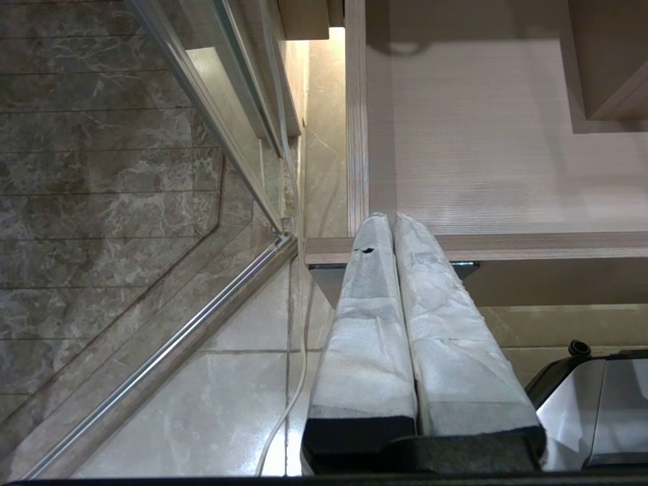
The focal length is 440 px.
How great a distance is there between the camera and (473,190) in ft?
1.498

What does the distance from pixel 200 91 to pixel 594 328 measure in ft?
2.116

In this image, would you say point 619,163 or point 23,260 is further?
point 23,260

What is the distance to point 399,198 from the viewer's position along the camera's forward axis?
0.461 meters

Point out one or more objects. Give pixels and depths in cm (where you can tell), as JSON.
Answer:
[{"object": "metal rail", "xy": [190, 330], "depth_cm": 65.3}, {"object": "pale cord", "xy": [302, 366]}]

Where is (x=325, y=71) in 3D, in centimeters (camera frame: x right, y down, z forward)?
(0.3, -31.3, 81.6)

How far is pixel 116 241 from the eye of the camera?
72.2 cm

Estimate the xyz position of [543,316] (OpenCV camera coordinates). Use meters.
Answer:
(0.342, 0.115, 0.663)

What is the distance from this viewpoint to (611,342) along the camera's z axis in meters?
0.634

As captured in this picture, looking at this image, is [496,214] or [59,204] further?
[59,204]

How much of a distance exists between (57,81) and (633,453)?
99.9cm

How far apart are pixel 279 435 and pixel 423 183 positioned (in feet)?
1.371

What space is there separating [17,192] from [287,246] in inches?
18.18

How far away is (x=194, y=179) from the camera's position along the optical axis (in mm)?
746

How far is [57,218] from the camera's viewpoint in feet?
2.430

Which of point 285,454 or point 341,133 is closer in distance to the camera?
point 285,454

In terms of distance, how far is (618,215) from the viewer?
438 mm

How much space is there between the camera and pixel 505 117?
47.7cm
